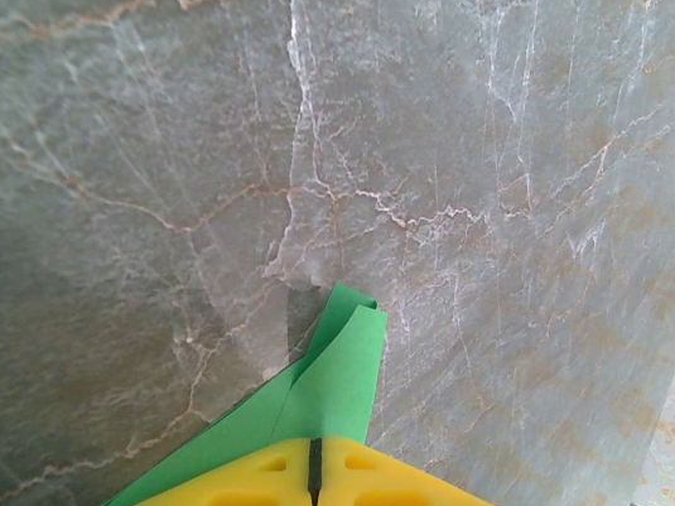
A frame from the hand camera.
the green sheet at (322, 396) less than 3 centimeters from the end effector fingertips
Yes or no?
Yes.
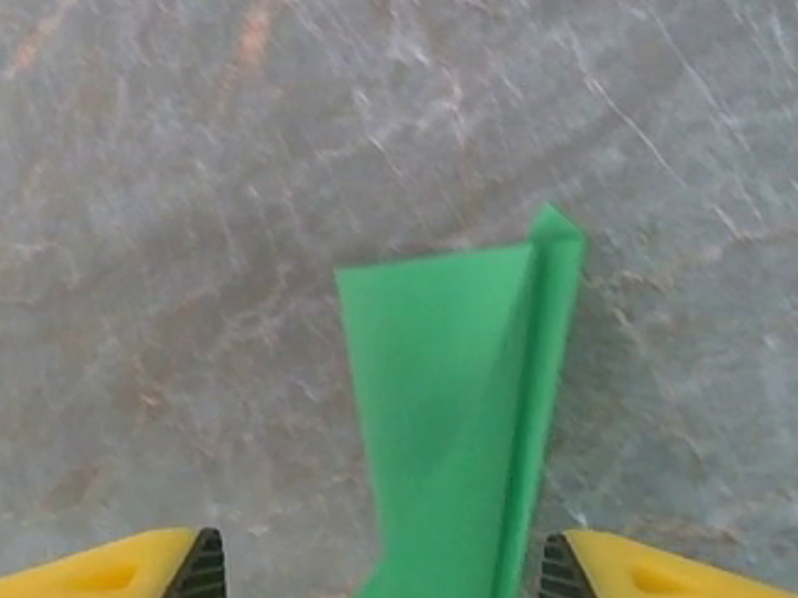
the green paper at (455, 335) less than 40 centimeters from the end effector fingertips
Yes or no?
Yes.
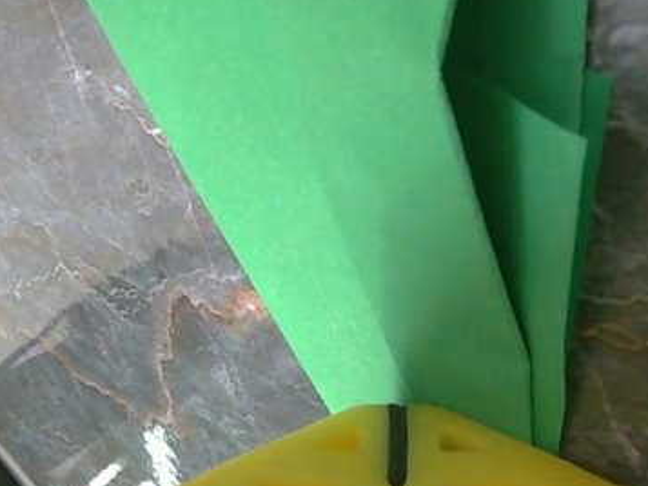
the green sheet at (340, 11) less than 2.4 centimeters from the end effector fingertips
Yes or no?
No.
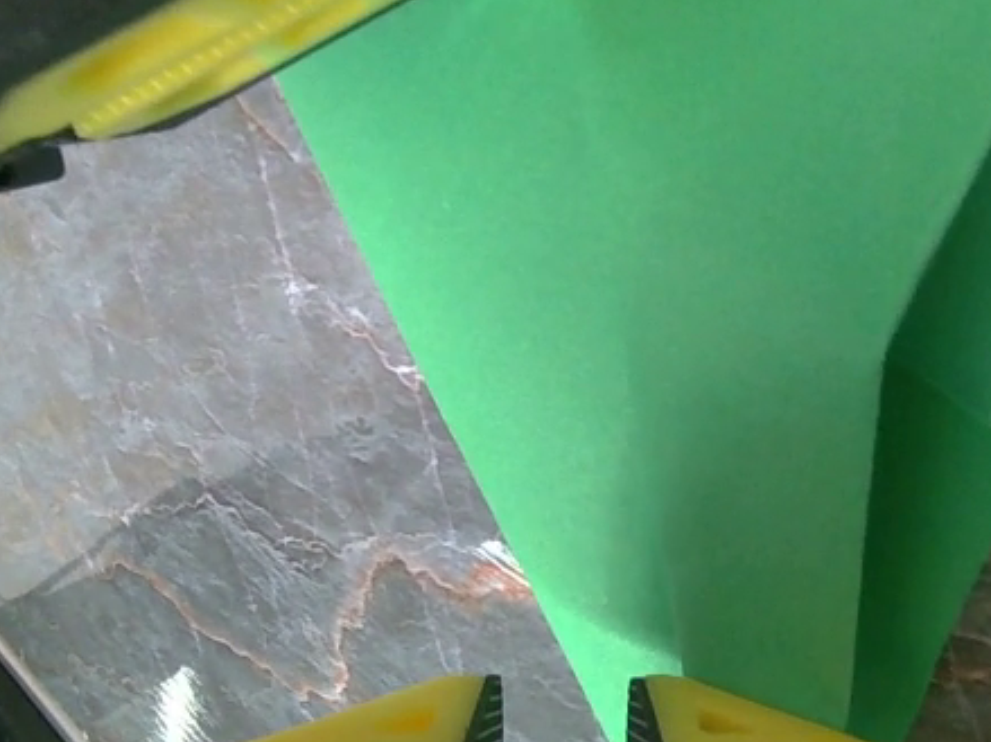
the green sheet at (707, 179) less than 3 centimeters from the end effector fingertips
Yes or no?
No.
